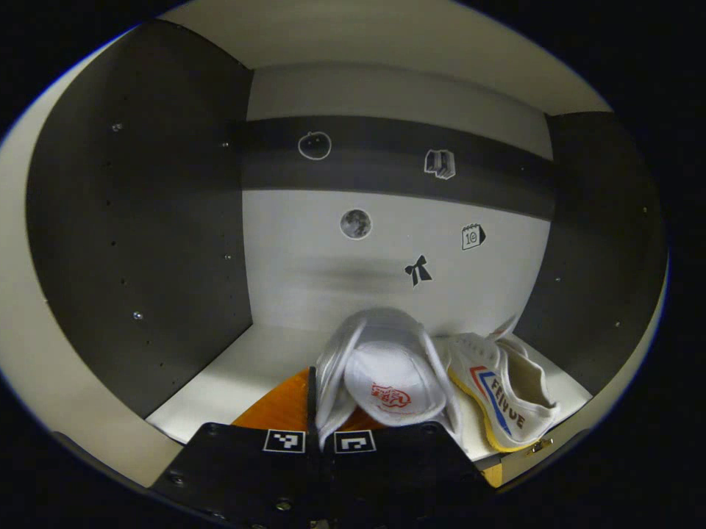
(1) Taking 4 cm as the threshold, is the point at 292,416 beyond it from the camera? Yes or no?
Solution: yes
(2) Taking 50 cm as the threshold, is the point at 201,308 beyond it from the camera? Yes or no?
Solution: no
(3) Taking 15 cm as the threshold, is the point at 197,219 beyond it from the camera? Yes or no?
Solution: yes
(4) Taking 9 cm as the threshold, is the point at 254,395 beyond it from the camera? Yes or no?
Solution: yes
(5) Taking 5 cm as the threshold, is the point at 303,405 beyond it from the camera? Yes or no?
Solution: yes
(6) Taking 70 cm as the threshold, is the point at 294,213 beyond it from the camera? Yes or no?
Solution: no
